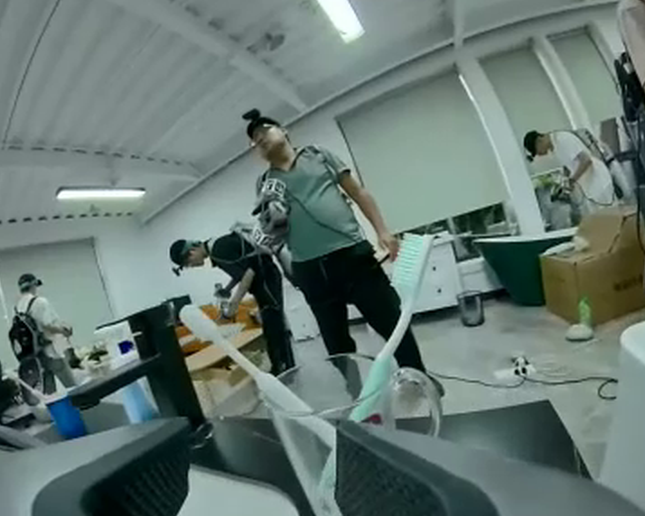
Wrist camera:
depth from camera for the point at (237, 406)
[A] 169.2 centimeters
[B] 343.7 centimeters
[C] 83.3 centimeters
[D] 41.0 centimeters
[A] 169.2 centimeters
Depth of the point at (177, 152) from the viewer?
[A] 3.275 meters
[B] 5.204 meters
[A] 3.275 meters
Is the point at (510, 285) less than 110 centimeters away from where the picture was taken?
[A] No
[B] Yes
[A] No
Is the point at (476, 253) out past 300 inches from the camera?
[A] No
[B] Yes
[A] No
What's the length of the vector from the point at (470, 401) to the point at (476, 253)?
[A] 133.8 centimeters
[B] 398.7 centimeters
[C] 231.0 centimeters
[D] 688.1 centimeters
[C] 231.0 centimeters
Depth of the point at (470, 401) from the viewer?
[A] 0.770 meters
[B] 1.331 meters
[B] 1.331 meters
